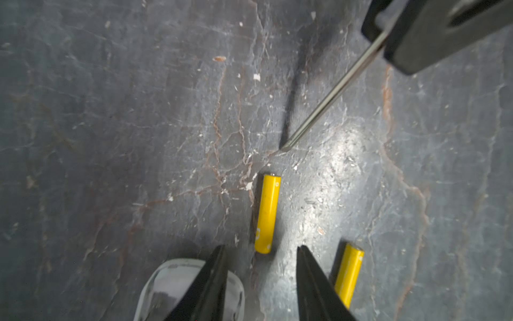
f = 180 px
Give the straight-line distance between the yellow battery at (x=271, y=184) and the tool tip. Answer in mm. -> Approximately 37 mm.
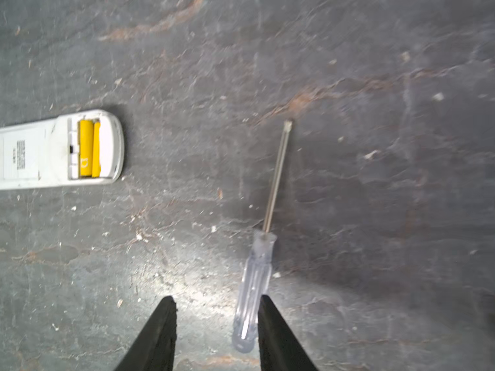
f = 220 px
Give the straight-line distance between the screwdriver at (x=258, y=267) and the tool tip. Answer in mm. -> Approximately 67 mm.
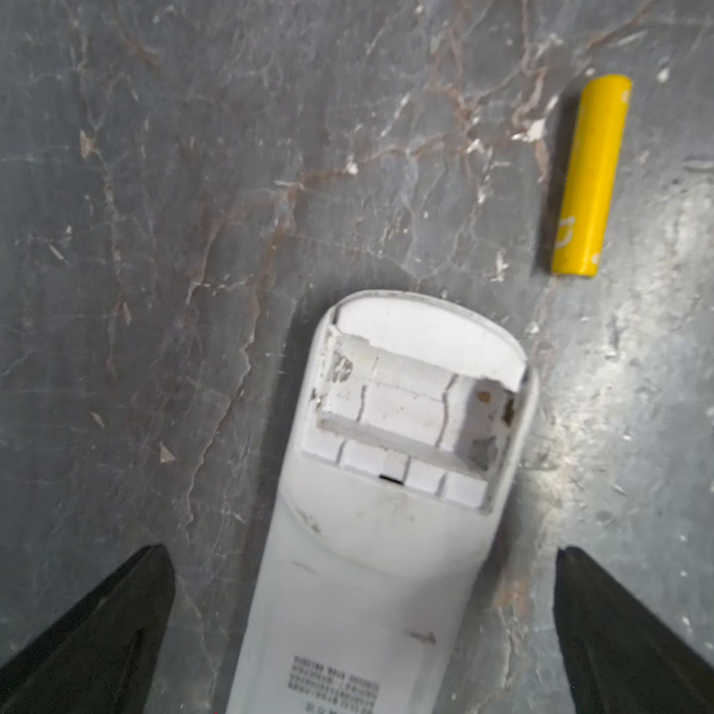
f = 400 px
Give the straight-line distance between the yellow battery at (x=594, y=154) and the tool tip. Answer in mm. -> Approximately 109 mm.
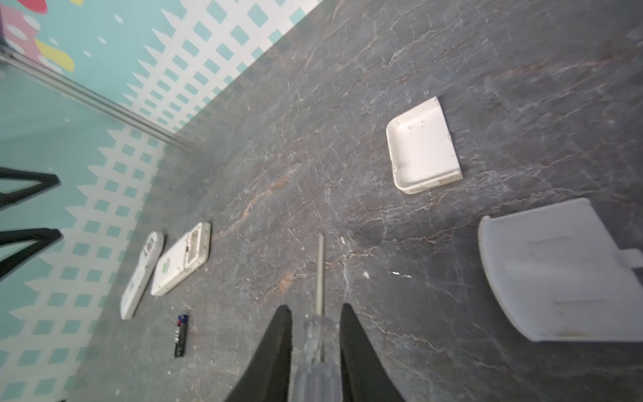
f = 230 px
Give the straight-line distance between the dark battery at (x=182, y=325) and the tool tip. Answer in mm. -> Approximately 260 mm.
